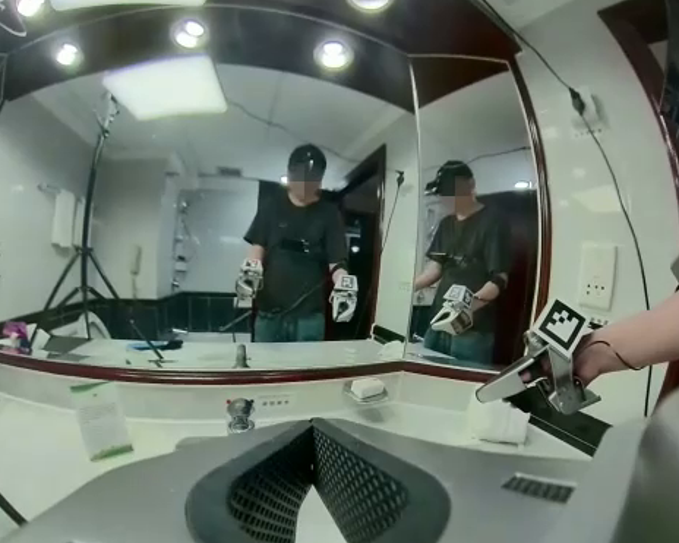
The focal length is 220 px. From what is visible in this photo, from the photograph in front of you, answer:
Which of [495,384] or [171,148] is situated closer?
[495,384]

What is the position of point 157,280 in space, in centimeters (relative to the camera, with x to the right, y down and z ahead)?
(-145.6, 2.5, 143.4)

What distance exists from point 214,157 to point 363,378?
6.855 feet

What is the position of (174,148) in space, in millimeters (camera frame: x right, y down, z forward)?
(-1313, -1088, 1459)

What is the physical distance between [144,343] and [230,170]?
1830 millimetres

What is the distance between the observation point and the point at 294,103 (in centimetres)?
116.9

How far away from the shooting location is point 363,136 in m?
1.47

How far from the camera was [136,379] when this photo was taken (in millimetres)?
316

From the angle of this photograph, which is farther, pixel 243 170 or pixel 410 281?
pixel 243 170

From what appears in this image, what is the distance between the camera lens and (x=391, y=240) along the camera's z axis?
3.895 ft

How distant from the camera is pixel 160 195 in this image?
1.44 m

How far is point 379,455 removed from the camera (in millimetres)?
63

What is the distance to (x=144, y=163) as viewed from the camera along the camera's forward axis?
1.35 m

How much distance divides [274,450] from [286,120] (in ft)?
5.55

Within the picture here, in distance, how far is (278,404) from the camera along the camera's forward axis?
1.465 feet

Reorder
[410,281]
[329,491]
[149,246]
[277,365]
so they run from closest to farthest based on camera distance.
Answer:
1. [329,491]
2. [277,365]
3. [410,281]
4. [149,246]

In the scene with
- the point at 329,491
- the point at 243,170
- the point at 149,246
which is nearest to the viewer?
the point at 329,491

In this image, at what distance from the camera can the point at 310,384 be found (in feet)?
1.57

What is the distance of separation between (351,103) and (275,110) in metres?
0.46

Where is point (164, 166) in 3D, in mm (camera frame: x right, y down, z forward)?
(-1394, -937, 1443)

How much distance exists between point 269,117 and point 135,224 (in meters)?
1.31

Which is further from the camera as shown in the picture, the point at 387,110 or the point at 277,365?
the point at 387,110

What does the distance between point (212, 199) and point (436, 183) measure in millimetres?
2169
